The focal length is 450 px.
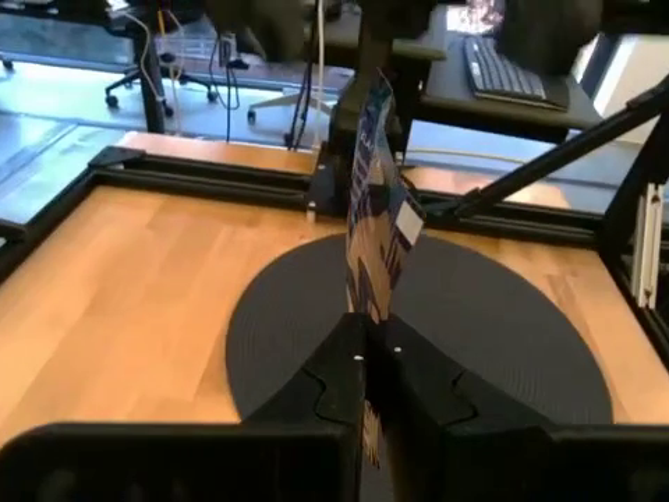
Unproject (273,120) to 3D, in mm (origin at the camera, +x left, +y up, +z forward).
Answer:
(377, 808, 2800)

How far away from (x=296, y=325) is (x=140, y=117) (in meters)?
2.850

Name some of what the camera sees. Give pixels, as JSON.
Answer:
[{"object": "tea sachet", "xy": [370, 209]}]

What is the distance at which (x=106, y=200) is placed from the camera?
614mm

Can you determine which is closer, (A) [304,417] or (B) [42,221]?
(A) [304,417]

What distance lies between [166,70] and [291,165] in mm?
1873

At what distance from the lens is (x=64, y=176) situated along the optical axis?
2.294m

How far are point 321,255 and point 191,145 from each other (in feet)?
1.087

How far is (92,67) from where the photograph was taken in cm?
329.4

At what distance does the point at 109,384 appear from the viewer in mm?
396

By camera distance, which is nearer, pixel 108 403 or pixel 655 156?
pixel 108 403

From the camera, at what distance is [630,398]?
445mm

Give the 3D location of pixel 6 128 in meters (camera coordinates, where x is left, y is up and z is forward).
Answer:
(1.942, 0.721, 2.627)

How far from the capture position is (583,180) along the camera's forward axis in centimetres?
254.1

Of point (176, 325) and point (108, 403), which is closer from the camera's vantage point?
point (108, 403)

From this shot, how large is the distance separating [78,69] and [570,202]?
146.36 inches

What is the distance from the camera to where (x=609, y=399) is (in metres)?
0.437

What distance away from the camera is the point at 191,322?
1.513 feet
